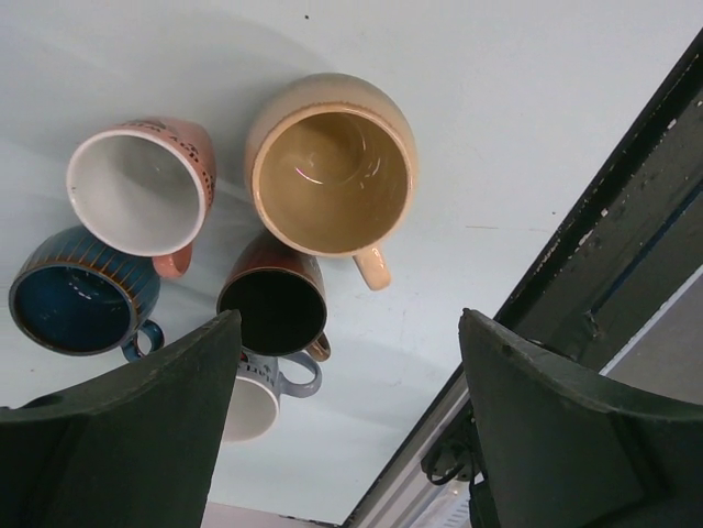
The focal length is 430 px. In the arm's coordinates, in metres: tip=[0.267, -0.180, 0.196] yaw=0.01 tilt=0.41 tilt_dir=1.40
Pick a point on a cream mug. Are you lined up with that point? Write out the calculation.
Cream mug: at (331, 154)
Going straight down, the gripper lands at: (334, 179)
Gap right in the picture ~ -0.001 m
Gap up in the picture ~ 0.017 m
Picture right, in the arm's axes = (cos(yaw), sin(yaw)) = (cos(0.01), sin(0.01)) = (1.000, 0.010)
Picture up, in the arm's axes = (-sin(yaw), cos(yaw)) = (-0.010, 1.000)
Move = gap right * picture right + gap up * picture up = -0.001 * (1.000, 0.010) + 0.017 * (-0.010, 1.000) = (-0.001, 0.017) m
New position = tip + move = (0.267, -0.180) + (-0.001, 0.017) = (0.266, -0.163) m
Distance to move = sqrt((-0.001)**2 + 0.017**2) = 0.017 m
Lined up (within 0.02 m)? 0.017 < 0.02, so yes
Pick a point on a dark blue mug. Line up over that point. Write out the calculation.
Dark blue mug: at (84, 297)
Going straight down, the gripper lands at: (334, 179)
Gap right in the picture ~ -0.195 m
Gap up in the picture ~ -0.083 m
Picture right, in the arm's axes = (cos(yaw), sin(yaw)) = (cos(0.01), sin(0.01)) = (1.000, 0.010)
Picture up, in the arm's axes = (-sin(yaw), cos(yaw)) = (-0.010, 1.000)
Move = gap right * picture right + gap up * picture up = -0.195 * (1.000, 0.010) + (-0.083) * (-0.010, 1.000) = (-0.194, -0.085) m
New position = tip + move = (0.267, -0.180) + (-0.194, -0.085) = (0.073, -0.265) m
Distance to move = sqrt((-0.194)**2 + (-0.085)**2) = 0.212 m
Lined up already (within 0.02 m)? 0.212 >= 0.02, so no
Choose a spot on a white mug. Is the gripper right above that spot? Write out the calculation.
White mug: at (259, 385)
Going straight down, the gripper lands at: (334, 179)
Gap right in the picture ~ -0.056 m
Gap up in the picture ~ -0.118 m
Picture right, in the arm's axes = (cos(yaw), sin(yaw)) = (cos(0.01), sin(0.01)) = (1.000, 0.010)
Picture up, in the arm's axes = (-sin(yaw), cos(yaw)) = (-0.010, 1.000)
Move = gap right * picture right + gap up * picture up = -0.056 * (1.000, 0.010) + (-0.118) * (-0.010, 1.000) = (-0.055, -0.119) m
New position = tip + move = (0.267, -0.180) + (-0.055, -0.119) = (0.212, -0.299) m
Distance to move = sqrt((-0.055)**2 + (-0.119)**2) = 0.131 m
Lined up (within 0.02 m)? 0.131 >= 0.02, so no
